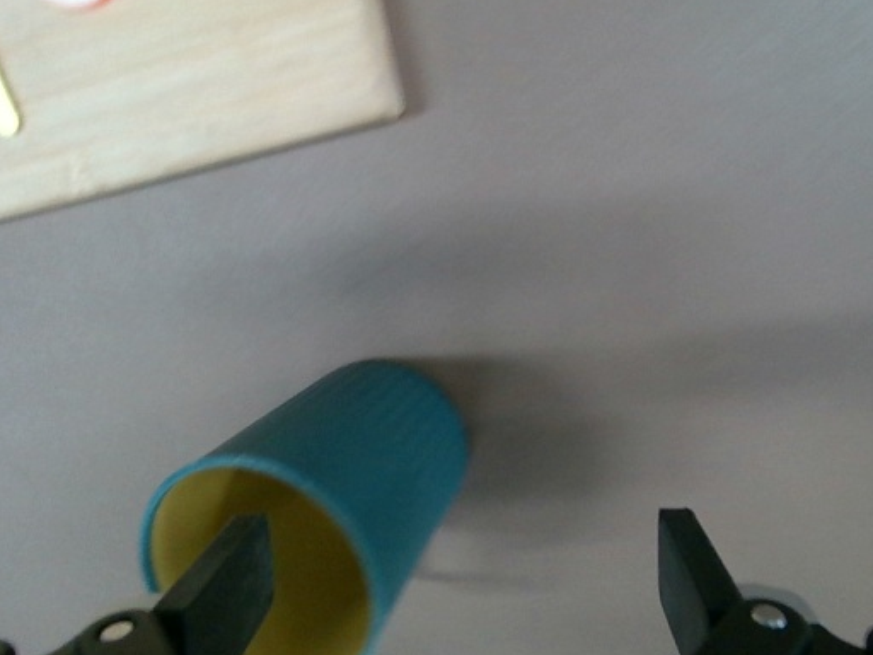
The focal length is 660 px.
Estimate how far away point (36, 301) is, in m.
0.313
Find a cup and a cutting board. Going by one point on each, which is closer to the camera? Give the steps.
Cup: at (355, 466), depth ≈ 19.7 cm
Cutting board: at (241, 45), depth ≈ 25.3 cm
Compare the depths: 19.7 < 25.3
Closer: cup
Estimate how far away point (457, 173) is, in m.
0.254
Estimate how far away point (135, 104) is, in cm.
26.2
